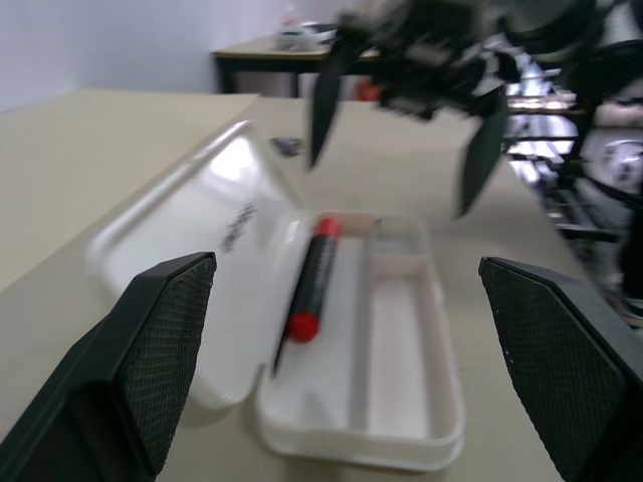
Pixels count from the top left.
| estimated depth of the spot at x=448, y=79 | 221 millimetres |
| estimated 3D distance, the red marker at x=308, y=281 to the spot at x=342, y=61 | 135 millimetres |
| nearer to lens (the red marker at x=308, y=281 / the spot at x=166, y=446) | the spot at x=166, y=446 |
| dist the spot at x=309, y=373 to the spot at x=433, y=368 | 67 millimetres |
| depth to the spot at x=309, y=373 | 209 millimetres |
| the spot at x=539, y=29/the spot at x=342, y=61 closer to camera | the spot at x=342, y=61 |
